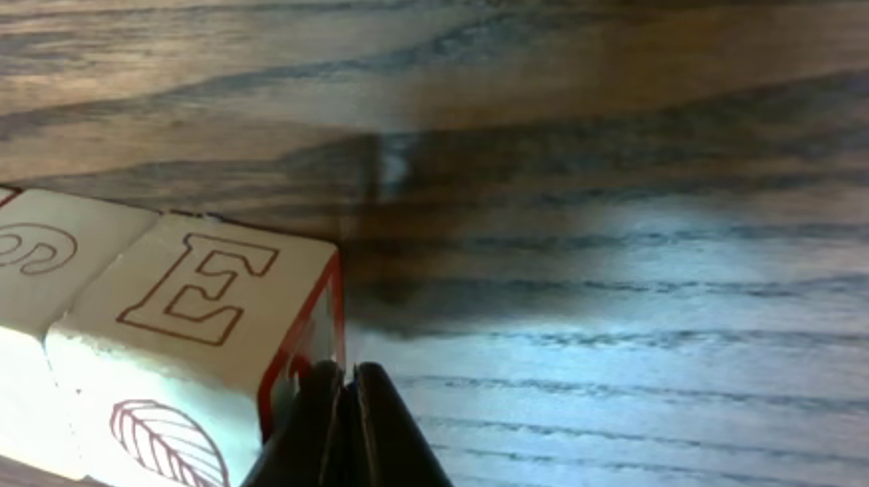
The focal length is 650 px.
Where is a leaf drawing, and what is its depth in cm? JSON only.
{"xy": [162, 438], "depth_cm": 8.5}
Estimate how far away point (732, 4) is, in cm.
6.8
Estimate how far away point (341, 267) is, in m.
0.102
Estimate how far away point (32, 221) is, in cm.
10.7
